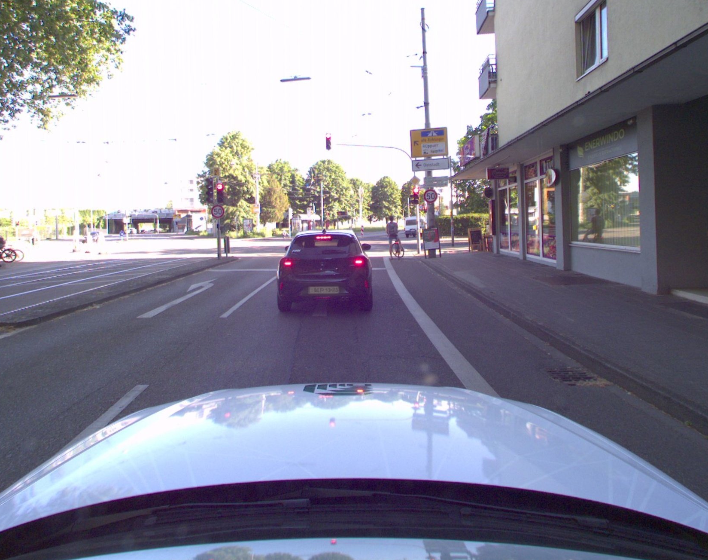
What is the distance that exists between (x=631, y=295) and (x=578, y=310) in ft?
5.09

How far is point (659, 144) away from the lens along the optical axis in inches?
279

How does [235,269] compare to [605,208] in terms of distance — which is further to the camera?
[235,269]

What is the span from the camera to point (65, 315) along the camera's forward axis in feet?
23.4

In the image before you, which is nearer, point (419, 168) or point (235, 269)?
point (235, 269)

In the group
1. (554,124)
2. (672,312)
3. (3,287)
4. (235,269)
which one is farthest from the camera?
(235,269)

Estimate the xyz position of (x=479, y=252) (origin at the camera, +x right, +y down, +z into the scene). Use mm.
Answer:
(5282, -1222, 18072)

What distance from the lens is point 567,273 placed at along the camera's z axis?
1034cm

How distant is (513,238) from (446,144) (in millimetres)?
4855

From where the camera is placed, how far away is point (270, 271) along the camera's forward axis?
13.8 m

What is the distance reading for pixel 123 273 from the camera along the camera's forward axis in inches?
545

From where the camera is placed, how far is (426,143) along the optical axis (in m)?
17.1

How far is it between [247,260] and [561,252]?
12.5 m

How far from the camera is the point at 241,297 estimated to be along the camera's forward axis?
29.0 feet

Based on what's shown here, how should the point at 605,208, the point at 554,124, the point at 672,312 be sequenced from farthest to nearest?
the point at 605,208, the point at 554,124, the point at 672,312

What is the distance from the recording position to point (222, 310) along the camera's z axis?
7.53 m

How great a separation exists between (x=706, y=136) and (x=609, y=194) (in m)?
2.85

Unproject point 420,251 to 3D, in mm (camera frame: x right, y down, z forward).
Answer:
(3316, -1490, 21324)

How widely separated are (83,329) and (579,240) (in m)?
10.7

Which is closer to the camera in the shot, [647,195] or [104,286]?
[647,195]

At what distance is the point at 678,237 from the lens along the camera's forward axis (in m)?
7.29

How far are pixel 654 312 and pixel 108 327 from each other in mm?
7977

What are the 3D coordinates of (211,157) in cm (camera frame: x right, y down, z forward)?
(-1988, -1673, 5502)
